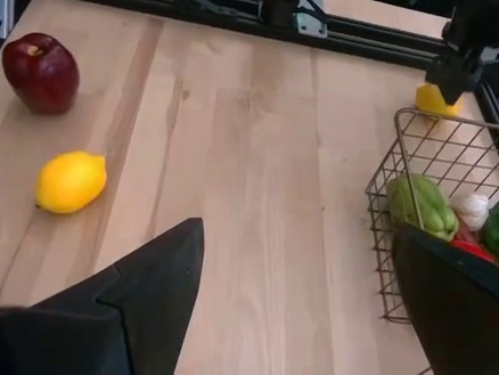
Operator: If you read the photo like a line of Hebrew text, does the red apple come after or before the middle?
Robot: after
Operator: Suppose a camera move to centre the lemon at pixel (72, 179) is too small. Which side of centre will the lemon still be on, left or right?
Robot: left
